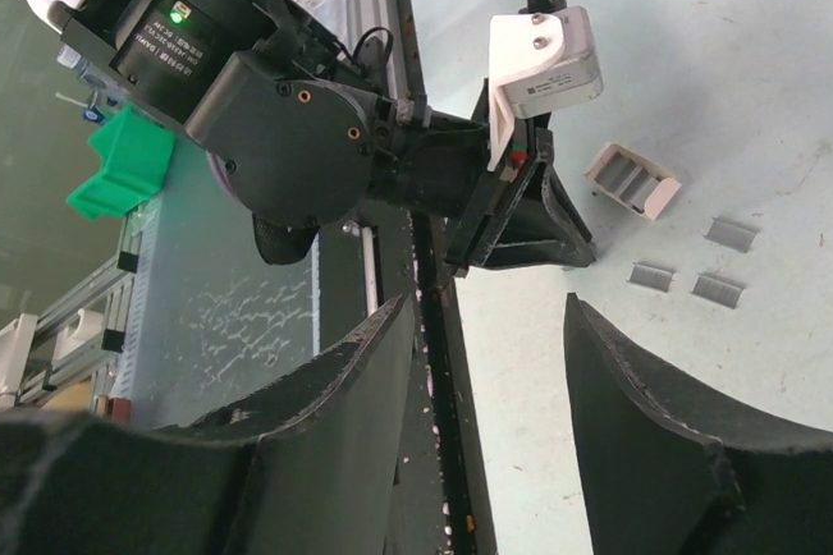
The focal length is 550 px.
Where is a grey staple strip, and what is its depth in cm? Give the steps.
Position in the image: (715, 289)
Opposite edges: (696, 281), (739, 298)
Size in the image = sqrt((739 - 696)^2 + (298 - 281)^2) = 46 px
Real size ≈ 2.5 cm
Distance = focal length * real size / size in the image = 550 * 2.5 / 46 = 29.9 cm
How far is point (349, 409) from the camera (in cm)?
8.3
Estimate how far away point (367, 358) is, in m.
0.098
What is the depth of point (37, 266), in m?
1.544
